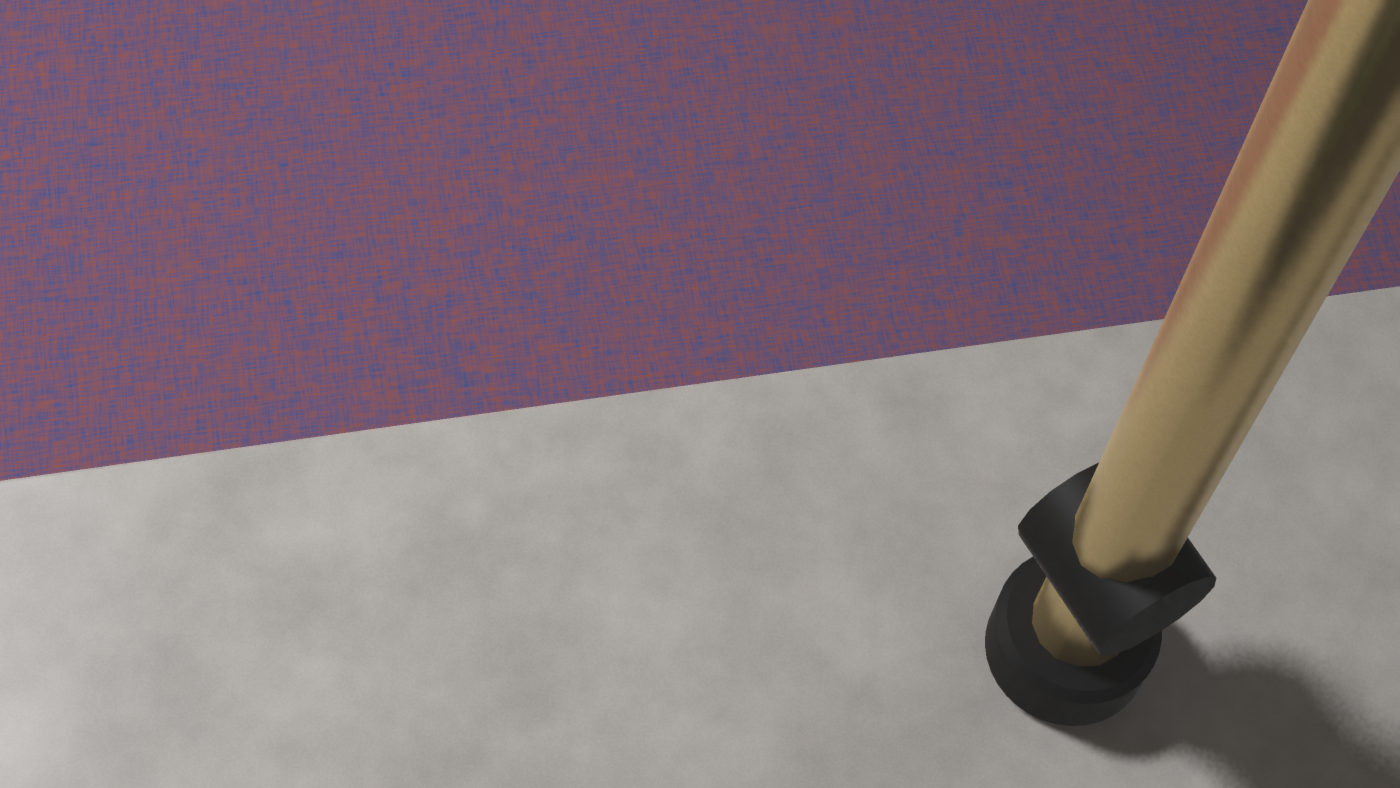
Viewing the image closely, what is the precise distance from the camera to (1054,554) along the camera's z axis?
81.5cm

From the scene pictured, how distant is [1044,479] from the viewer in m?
0.95

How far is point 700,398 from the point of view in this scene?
96.4cm

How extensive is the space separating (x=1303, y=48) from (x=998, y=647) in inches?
15.80

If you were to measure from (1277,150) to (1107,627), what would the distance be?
0.28m

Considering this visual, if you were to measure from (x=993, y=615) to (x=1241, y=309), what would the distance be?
0.30 metres

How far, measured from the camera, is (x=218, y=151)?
177.0 cm

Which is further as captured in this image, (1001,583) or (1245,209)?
(1001,583)

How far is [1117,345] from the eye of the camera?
0.99m

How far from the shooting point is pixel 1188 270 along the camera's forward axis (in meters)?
0.65

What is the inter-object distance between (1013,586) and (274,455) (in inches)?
12.67

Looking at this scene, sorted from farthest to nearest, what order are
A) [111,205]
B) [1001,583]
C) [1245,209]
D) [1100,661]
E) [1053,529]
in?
1. [111,205]
2. [1001,583]
3. [1100,661]
4. [1053,529]
5. [1245,209]

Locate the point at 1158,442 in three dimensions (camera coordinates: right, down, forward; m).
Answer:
(0.149, 0.016, 0.704)

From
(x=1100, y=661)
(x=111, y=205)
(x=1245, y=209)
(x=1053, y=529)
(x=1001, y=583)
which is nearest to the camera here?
(x=1245, y=209)

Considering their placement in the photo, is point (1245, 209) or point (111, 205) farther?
point (111, 205)

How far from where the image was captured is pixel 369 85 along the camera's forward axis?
1807mm

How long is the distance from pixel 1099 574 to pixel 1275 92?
0.28 meters

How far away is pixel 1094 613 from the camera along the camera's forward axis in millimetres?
805

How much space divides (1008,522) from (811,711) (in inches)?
4.89

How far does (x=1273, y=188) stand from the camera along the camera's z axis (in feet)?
1.88

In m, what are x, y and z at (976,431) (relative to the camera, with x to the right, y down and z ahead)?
(0.123, 0.017, 0.962)

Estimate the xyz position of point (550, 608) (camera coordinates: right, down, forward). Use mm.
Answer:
(-63, 90, 914)

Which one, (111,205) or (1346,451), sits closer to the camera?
(1346,451)
